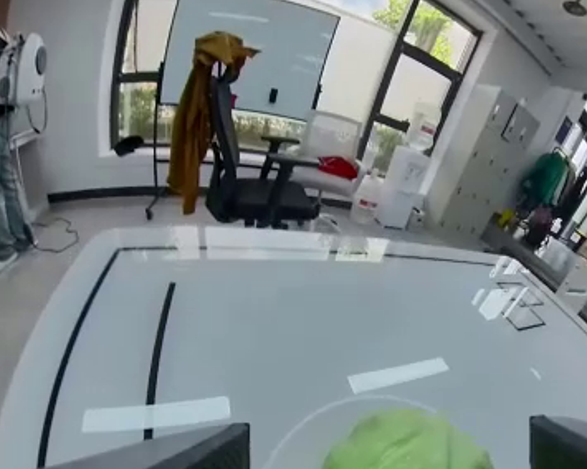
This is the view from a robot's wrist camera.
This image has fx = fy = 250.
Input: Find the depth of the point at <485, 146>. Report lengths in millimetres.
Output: 2189 millimetres.
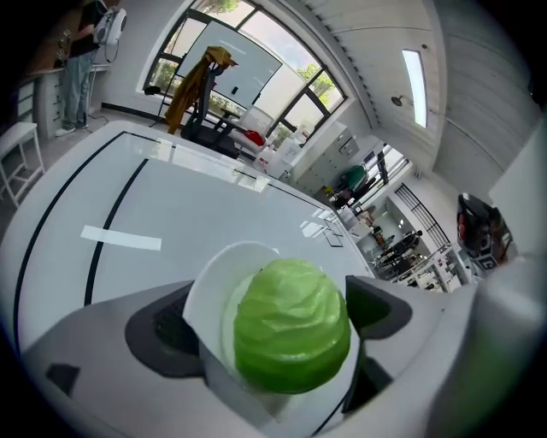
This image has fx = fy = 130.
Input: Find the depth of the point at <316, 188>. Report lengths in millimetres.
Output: 3260 millimetres.
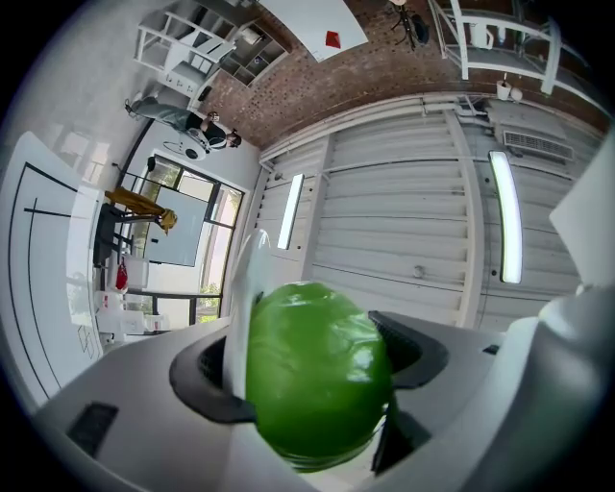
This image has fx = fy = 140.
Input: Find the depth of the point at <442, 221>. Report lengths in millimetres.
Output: 1188 millimetres.
